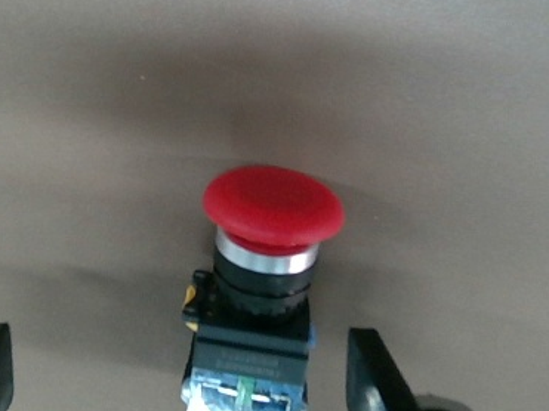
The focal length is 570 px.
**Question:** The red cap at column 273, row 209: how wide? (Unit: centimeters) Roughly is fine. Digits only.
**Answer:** 4

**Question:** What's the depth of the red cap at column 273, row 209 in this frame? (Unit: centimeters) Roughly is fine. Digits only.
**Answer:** 15

